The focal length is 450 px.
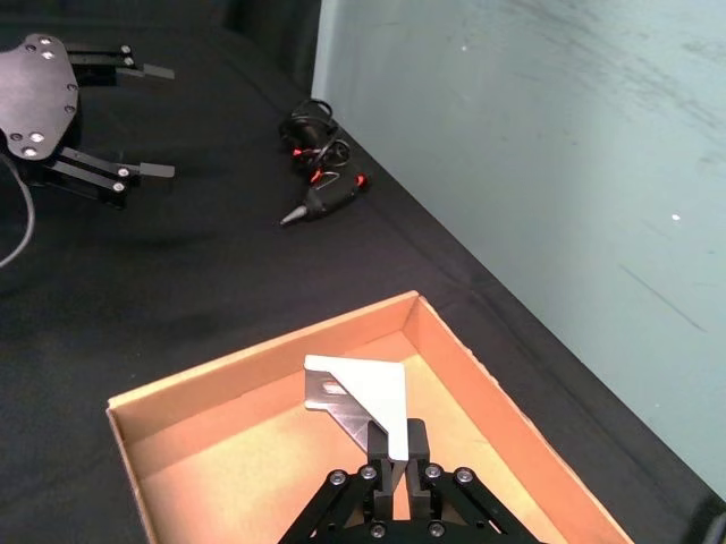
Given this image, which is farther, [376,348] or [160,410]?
[376,348]

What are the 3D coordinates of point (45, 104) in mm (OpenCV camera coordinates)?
(-168, -89, 234)

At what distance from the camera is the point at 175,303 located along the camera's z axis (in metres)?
0.30

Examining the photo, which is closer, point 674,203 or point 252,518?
point 252,518

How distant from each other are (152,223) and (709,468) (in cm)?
70.1

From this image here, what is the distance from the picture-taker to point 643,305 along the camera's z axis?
57.4cm

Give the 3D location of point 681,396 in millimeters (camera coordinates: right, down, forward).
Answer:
(408, 158, 566)

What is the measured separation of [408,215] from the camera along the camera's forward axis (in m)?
0.45

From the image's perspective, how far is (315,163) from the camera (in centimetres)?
41.7

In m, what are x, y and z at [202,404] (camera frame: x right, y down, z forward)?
(-0.090, 0.074, 0.251)

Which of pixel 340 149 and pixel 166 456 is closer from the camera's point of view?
pixel 166 456

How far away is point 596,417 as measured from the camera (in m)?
0.33

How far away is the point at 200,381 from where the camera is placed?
0.24m

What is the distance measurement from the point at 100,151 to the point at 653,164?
0.59m

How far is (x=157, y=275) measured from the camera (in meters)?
0.32

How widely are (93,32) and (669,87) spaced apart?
0.71 metres

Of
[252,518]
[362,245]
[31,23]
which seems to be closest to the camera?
[252,518]

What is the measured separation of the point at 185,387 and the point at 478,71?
2.126 ft

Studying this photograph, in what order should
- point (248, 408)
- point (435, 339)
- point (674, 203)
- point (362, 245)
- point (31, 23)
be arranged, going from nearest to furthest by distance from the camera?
point (248, 408) < point (435, 339) < point (362, 245) < point (674, 203) < point (31, 23)

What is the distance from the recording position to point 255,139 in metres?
0.47

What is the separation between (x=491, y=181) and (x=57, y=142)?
0.62 m

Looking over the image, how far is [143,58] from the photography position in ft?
1.74

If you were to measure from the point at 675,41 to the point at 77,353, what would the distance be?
62.8cm
